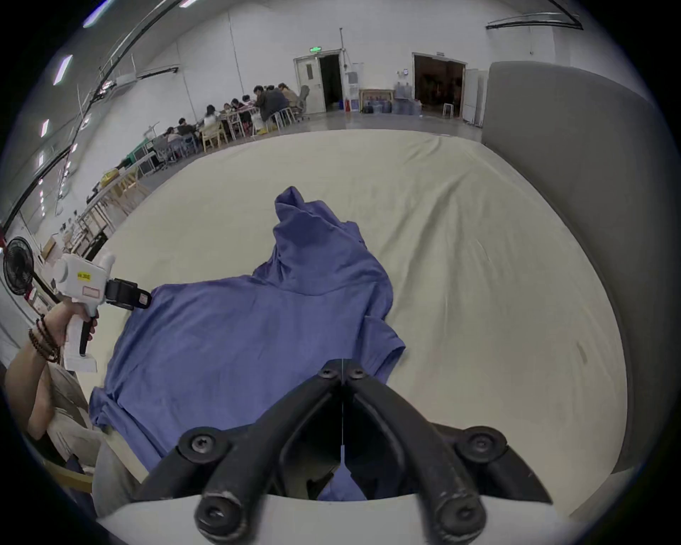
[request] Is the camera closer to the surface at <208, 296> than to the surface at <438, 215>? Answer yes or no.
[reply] yes
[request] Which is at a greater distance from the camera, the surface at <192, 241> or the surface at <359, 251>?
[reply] the surface at <192, 241>
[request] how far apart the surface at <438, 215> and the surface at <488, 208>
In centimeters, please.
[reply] 15.5 cm
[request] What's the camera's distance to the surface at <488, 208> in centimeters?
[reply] 37.7 cm
